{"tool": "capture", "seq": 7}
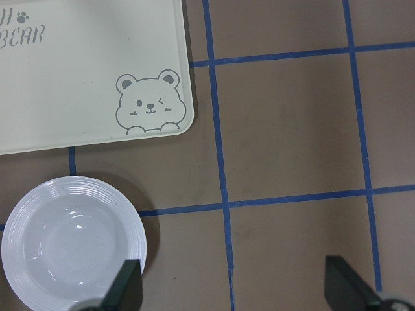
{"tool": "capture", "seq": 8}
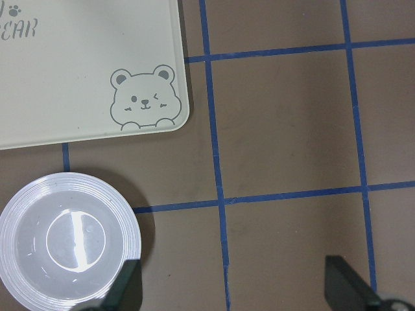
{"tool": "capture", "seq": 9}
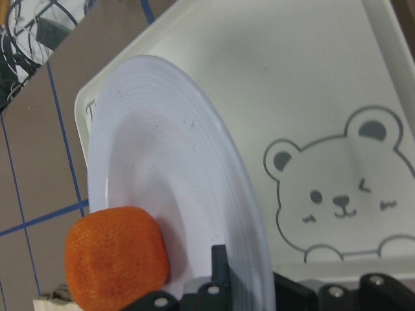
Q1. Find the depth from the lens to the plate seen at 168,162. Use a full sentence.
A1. The camera is separated from the plate seen at 168,162 by 8.9 in.

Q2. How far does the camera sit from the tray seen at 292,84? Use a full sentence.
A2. The image puts the tray seen at 292,84 at a depth of 9.3 in.

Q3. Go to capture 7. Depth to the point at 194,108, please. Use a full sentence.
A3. The estimated depth of the point at 194,108 from the camera is 19.7 in.

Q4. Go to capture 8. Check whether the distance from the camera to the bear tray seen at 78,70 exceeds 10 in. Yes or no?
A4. yes

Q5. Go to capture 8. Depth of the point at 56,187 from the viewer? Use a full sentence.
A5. The estimated depth of the point at 56,187 from the camera is 18.1 in.

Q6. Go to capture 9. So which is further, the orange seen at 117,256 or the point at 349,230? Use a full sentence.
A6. Given the orange seen at 117,256 and the point at 349,230, the farther one from the lens is the orange seen at 117,256.

